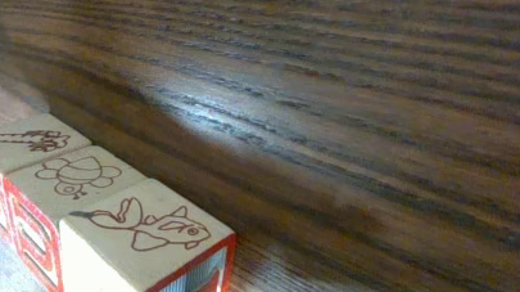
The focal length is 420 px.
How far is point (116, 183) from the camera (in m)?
0.11
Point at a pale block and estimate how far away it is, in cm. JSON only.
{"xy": [50, 189], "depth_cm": 11.0}
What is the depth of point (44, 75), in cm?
14.5
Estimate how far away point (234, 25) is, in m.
0.08
